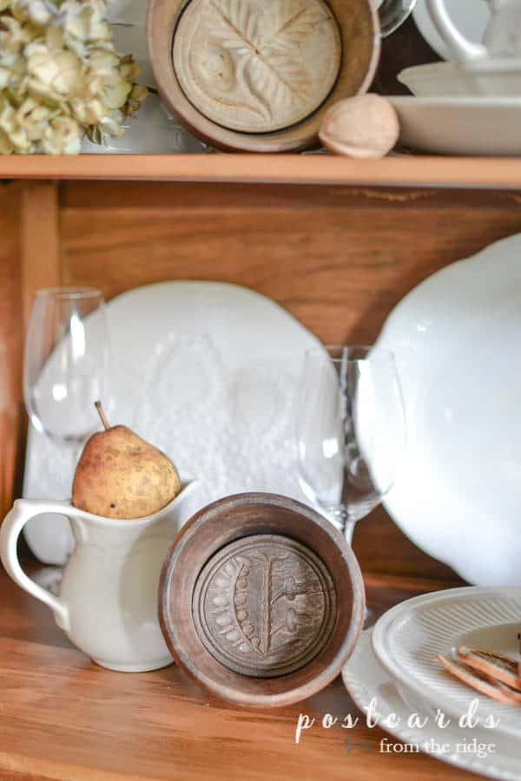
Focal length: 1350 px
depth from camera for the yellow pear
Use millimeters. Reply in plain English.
It's 786 mm away.
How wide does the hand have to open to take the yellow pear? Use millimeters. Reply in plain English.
I'd say 61 mm.
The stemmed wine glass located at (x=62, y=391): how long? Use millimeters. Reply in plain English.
About 199 mm.
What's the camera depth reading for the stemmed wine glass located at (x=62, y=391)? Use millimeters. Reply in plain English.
I'd say 891 mm.
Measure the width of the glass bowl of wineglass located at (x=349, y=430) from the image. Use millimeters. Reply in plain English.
I'd say 66 mm.
